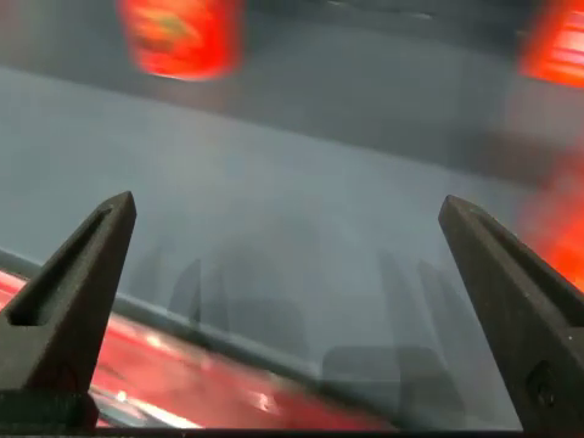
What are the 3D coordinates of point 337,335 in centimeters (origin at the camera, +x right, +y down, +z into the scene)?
(1.9, 4.9, 17.1)

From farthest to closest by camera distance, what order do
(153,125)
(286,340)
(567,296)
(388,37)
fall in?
(388,37)
(153,125)
(286,340)
(567,296)

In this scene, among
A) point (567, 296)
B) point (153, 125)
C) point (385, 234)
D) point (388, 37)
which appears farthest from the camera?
point (388, 37)

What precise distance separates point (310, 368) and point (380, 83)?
20.1 cm

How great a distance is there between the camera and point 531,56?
0.298 m

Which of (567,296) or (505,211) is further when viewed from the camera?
(505,211)

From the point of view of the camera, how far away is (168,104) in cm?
26.1

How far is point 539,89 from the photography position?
10.93 inches

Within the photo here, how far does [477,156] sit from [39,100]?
0.286m

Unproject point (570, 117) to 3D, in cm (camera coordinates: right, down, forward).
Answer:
(17.4, -6.4, 26.1)

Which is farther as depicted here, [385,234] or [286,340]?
[385,234]

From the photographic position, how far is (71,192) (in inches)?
8.32

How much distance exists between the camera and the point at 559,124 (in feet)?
0.843

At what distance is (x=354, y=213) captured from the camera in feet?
0.688

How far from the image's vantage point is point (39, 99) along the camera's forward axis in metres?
0.263

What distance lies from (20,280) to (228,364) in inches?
4.24

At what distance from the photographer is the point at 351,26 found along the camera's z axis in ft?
1.068

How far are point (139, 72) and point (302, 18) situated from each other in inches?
5.56

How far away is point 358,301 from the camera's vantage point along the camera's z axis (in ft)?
0.589

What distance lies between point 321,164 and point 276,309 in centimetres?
9.3

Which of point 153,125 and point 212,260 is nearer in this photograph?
point 212,260

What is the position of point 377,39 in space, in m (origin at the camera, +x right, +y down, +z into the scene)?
(0.066, -0.140, 0.315)

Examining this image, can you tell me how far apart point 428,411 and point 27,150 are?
25.6 cm
